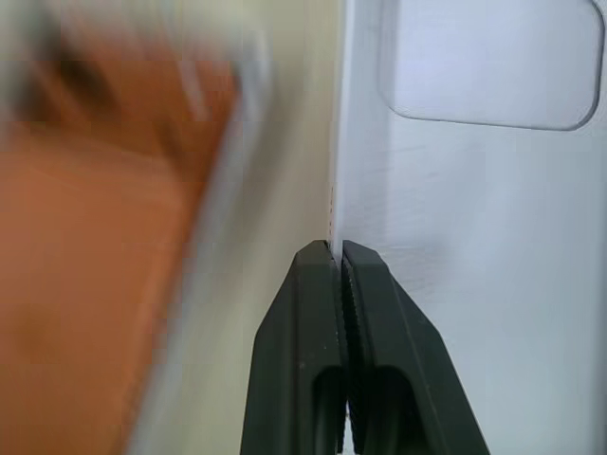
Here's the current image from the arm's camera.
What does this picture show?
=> A close-up of dark gripper fingers at the edge of a smooth pale grey or white surface, with a blurry orange-brown area on the left.
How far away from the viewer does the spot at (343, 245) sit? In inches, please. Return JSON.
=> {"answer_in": 3.5}
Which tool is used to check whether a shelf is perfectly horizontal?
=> A spirit level
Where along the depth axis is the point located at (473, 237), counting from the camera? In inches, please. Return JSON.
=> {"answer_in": 4.4}
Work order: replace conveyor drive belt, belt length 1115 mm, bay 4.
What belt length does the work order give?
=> 1115 mm
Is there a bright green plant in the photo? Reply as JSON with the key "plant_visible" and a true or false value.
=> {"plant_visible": false}
